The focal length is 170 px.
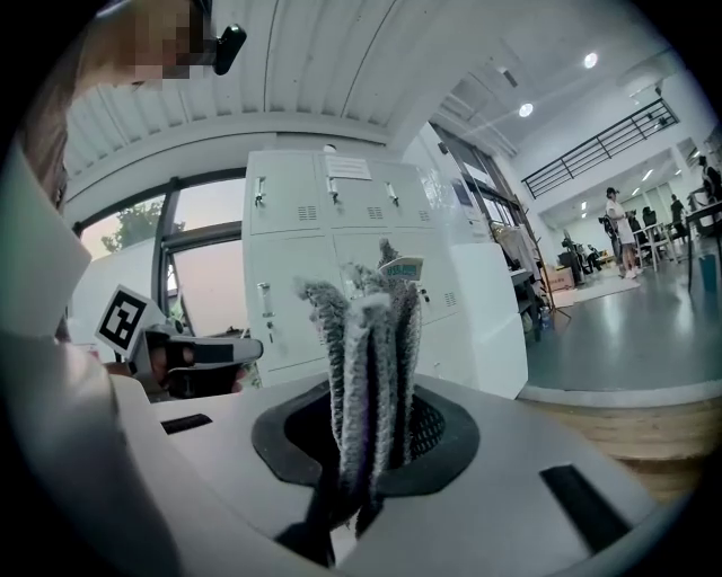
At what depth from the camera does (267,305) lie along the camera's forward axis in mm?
488

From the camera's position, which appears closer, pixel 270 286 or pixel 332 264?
pixel 270 286

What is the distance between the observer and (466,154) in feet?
10.284

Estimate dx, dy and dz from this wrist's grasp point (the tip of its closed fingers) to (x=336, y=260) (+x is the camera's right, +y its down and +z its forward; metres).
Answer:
(-0.098, -0.149, 0.496)

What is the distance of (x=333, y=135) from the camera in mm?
1336

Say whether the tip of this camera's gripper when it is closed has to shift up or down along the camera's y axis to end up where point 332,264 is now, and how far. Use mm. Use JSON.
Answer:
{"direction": "up", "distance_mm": 135}

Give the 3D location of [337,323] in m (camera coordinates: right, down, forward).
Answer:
(-0.012, 0.015, 0.069)

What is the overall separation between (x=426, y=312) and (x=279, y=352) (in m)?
0.578

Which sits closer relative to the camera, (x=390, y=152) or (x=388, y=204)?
(x=388, y=204)

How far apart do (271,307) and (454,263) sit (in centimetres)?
84.9

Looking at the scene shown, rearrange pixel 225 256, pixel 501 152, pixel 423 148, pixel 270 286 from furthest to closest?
pixel 501 152
pixel 423 148
pixel 225 256
pixel 270 286

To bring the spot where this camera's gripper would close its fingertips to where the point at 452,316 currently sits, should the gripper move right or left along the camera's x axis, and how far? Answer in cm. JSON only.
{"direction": "right", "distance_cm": 41.7}

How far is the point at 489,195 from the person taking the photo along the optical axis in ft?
9.505

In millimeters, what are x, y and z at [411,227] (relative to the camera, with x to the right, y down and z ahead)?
(215, -288, 771)

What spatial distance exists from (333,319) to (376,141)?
211.5 centimetres

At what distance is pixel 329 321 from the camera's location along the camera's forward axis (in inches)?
2.68

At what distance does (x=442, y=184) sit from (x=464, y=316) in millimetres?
1028

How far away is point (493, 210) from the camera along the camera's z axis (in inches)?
108.83

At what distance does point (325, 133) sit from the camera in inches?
49.98

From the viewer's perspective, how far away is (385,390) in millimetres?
61

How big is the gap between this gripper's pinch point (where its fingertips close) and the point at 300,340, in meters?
0.458

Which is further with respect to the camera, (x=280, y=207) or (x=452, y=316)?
(x=452, y=316)

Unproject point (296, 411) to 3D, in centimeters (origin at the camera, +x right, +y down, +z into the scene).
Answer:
(-3.0, 5.3, 6.0)

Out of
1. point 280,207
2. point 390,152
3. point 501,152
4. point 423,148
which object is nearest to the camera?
point 280,207

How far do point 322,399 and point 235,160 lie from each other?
6.652 feet

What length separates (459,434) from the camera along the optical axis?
4.7 cm
